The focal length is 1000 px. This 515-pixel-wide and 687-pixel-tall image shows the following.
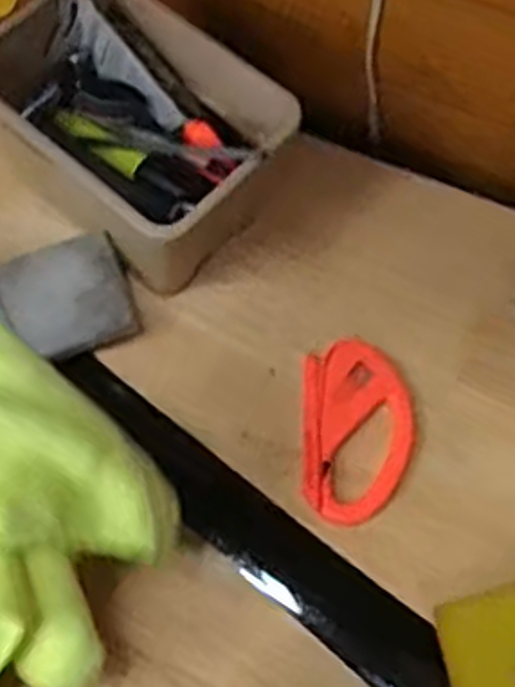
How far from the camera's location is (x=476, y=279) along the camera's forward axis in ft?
1.97

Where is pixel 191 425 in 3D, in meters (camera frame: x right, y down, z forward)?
(-0.035, 0.043, 0.535)

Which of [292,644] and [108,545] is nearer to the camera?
[108,545]

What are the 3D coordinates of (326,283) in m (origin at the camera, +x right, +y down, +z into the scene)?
(0.039, -0.036, 0.588)

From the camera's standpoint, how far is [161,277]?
0.55 meters

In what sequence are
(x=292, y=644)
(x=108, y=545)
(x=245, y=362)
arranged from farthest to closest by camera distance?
(x=245, y=362) → (x=292, y=644) → (x=108, y=545)

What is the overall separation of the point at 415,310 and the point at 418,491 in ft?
0.36

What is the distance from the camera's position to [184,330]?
55.0cm

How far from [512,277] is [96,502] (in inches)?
12.37

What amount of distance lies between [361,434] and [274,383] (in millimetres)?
52

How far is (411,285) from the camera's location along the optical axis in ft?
1.96

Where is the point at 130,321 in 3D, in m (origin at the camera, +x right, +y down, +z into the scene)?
(-0.069, -0.012, 0.540)

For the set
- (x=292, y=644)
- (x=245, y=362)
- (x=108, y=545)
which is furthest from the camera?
(x=245, y=362)

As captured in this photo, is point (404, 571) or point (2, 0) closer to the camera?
point (404, 571)

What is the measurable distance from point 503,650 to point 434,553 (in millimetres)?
92

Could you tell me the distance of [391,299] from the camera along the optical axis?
23.16 inches

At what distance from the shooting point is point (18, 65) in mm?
526

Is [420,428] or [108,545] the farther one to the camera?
[420,428]

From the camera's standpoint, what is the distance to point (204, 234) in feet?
1.90

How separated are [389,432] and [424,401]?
2.7cm

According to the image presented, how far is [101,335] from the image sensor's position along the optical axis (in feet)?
1.75

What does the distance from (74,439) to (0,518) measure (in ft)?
0.13

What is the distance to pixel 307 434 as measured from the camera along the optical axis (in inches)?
20.86
